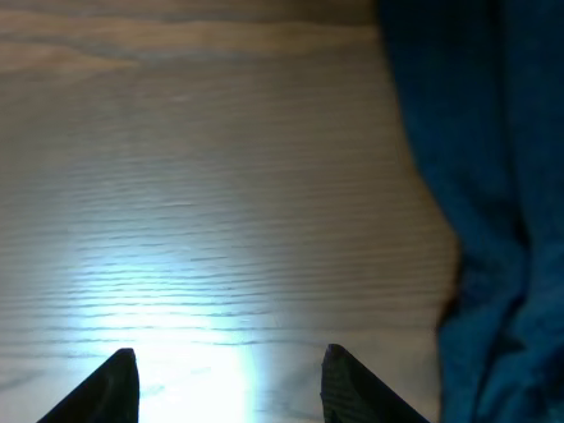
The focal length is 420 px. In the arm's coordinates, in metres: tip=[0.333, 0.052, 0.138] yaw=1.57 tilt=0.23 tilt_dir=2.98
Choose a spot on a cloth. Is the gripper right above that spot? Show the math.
Cloth: pixel (517, 69)
Spot straight below the gripper: (219, 235)
Gap right in the image ≈ 0.151 m
Gap up in the image ≈ 0.091 m
Image right, in the arm's axes = (cos(yaw), sin(yaw)) = (cos(1.57), sin(1.57)) = (0.001, 1.000)
Image up, in the arm's axes = (-sin(yaw), cos(yaw)) = (-1.000, 0.001)
Move = gap right × image right + gap up × image up = 0.151 × (0.001, 1.000) + 0.091 × (-1.000, 0.001) = (-0.091, 0.151) m
New position = tip + move = (0.333, 0.052) + (-0.091, 0.151) = (0.242, 0.203) m
Length of the move = √((-0.091)² + 0.151²) = 0.176 m
Lined up (within 0.02 m)? 0.176 ≥ 0.02, so no
